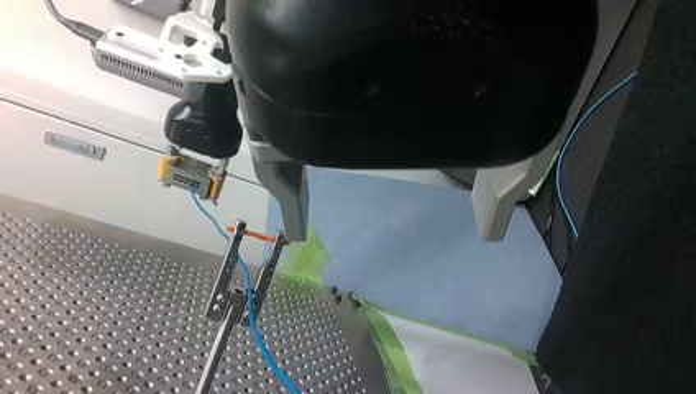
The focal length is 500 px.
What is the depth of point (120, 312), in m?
0.472
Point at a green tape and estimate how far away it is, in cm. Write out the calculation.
Location: (307, 258)
Edge pixels: (289, 250), (328, 261)
Size in pixels = sqrt((328 - 289)^2 + (261 - 250)^2) = 41 px
Physical size ≈ 6.5 cm
Distance from the camera = focal length * physical size / size in pixels = 500 * 6.5 / 41 = 79.3 cm
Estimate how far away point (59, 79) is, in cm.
123.3
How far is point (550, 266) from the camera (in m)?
1.121
